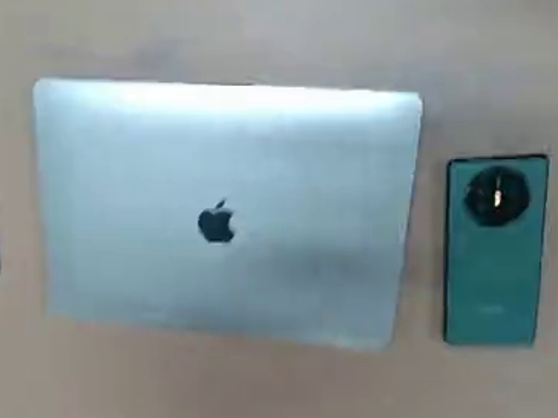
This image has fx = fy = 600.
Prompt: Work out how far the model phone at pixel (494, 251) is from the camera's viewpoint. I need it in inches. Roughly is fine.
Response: 19 inches

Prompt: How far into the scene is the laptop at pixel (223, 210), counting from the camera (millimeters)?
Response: 488 millimeters

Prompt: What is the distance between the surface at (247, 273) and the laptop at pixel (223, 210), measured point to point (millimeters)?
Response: 58 millimeters

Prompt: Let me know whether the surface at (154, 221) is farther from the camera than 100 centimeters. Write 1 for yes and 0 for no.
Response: 0

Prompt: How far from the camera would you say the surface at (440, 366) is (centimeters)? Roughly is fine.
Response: 52 centimeters

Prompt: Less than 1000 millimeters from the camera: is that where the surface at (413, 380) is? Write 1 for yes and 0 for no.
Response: 1

